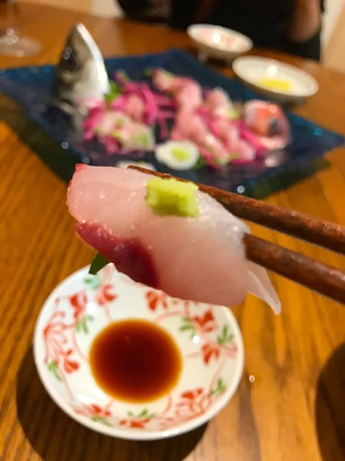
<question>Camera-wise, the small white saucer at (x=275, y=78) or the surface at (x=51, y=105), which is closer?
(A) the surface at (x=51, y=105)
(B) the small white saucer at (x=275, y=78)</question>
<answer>(A) the surface at (x=51, y=105)</answer>
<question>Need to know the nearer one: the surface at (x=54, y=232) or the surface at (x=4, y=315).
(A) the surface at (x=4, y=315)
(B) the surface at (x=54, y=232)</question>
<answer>(A) the surface at (x=4, y=315)</answer>
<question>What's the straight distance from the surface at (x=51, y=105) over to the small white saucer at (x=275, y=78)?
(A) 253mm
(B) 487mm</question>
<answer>(A) 253mm</answer>
